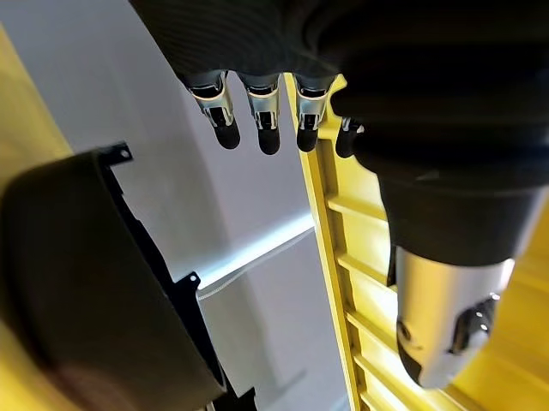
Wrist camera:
what depth is pixel (162, 300) at
1. 35.2 cm
2. 23.2 cm
3. 15.3 cm
-> 3
Nearer to camera: pixel (28, 390), or pixel (235, 134)?
1. pixel (235, 134)
2. pixel (28, 390)
-> 2
Tell me the distance between the camera and pixel (15, 354).
1. 7.0 cm
2. 11.9 cm
-> 2
